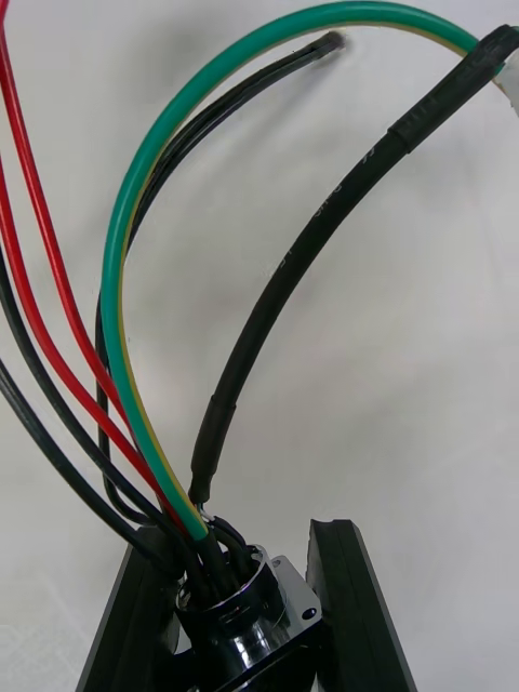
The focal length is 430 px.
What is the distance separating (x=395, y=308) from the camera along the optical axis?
0.152m

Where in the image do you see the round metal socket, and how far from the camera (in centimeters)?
(247, 629), 8.1 centimeters

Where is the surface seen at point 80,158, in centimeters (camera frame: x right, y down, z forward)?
(-4.9, -5.2, 11.9)

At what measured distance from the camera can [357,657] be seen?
6.7 centimetres

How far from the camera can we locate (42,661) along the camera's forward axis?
13.3 centimetres

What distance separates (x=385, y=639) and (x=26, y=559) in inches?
4.31

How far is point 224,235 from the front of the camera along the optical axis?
132 mm

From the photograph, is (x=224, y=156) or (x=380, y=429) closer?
(x=224, y=156)

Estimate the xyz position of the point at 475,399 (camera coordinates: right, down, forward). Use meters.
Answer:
(0.087, 0.022, 0.167)

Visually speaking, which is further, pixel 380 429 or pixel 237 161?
pixel 380 429

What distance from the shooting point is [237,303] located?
0.449ft

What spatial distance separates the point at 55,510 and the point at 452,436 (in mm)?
145

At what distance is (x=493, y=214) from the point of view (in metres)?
0.157

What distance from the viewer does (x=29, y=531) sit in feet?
0.417

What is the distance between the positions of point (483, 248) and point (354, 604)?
0.442 ft

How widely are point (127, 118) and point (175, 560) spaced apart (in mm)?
116

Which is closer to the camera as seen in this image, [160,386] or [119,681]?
[119,681]

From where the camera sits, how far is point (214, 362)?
13.7cm
